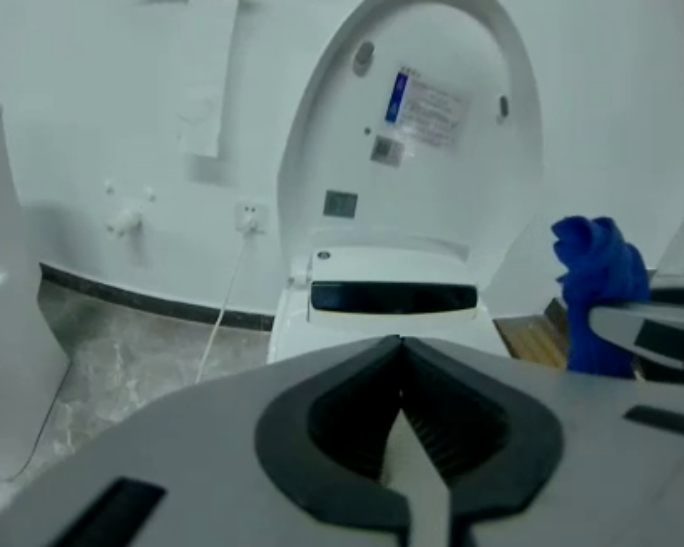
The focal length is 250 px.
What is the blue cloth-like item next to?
It is next to the grey and black gripper at the right side of the photo.

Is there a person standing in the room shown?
No, no person is visible.

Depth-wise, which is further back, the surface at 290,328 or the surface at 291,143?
the surface at 290,328

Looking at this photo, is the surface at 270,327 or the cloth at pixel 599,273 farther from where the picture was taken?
the surface at 270,327

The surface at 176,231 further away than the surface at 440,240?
yes

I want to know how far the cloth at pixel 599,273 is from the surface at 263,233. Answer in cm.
66.9 cm

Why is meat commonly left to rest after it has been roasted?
Resting allows the juices to redistribute, so that the meat stays moist when it is carved.

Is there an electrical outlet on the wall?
Yes, there is.

